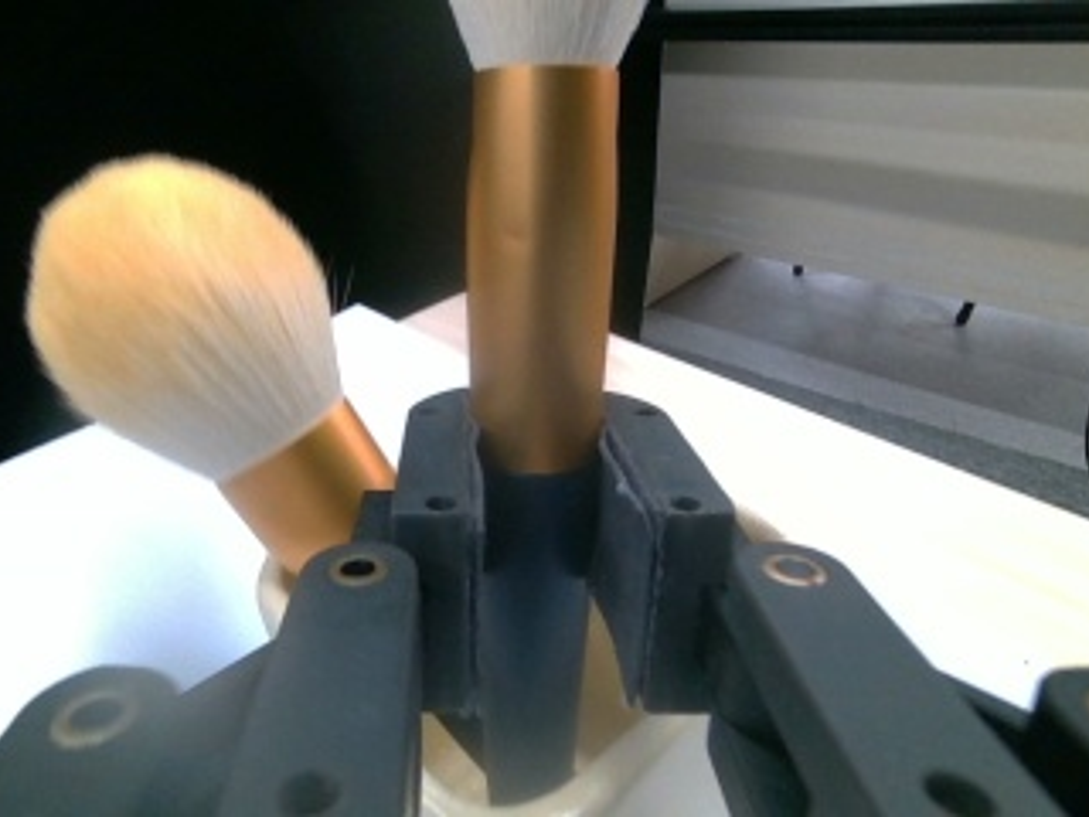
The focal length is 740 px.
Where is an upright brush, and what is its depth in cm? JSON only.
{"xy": [535, 257], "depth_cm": 6.9}
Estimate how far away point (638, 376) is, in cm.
40.7
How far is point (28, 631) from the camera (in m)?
0.285
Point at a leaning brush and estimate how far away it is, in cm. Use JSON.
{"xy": [188, 342], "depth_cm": 10.7}
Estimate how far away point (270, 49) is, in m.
0.666
